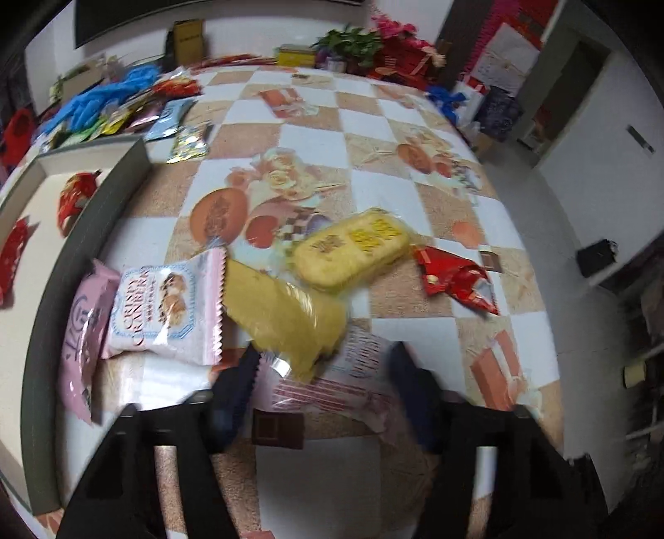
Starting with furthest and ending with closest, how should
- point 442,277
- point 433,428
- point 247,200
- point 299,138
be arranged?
1. point 299,138
2. point 247,200
3. point 442,277
4. point 433,428

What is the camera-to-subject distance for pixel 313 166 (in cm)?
19.4

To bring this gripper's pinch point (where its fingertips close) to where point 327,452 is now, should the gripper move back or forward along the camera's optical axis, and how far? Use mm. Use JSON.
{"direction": "back", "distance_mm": 24}

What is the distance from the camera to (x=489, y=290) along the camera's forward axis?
14.4 cm

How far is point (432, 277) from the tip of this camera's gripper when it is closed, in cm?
7.6

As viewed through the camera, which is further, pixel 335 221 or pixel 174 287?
pixel 335 221

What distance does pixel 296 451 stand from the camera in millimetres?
104

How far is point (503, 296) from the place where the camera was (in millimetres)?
172

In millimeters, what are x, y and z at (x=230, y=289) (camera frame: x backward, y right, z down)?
(-116, -46, 3)

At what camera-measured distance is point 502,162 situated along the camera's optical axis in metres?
1.601

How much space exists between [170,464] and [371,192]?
22.7 cm

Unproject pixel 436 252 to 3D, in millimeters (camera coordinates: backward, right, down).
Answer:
(-159, 74, -20)

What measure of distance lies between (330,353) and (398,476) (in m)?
0.081

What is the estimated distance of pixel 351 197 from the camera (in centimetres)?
18.5

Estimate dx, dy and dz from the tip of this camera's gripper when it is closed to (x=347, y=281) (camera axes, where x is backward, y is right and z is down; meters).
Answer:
(-0.009, 0.012, -0.036)

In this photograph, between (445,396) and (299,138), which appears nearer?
(445,396)

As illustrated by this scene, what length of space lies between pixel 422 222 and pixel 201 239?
0.162 m

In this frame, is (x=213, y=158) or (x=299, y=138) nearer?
(x=213, y=158)

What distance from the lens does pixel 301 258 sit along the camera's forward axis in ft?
0.449

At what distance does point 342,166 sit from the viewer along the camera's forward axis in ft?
0.661

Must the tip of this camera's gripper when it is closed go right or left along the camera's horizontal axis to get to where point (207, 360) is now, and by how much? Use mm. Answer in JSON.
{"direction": "left", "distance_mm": 52}

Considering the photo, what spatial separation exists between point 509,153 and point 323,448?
2.866 metres

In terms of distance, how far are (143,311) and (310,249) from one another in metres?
0.094

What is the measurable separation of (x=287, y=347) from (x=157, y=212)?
0.136m

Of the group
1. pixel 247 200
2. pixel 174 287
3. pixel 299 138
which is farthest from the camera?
pixel 299 138

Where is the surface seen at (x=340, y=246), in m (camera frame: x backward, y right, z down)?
(-0.144, 0.008, -0.021)

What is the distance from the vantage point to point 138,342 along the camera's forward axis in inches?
3.70
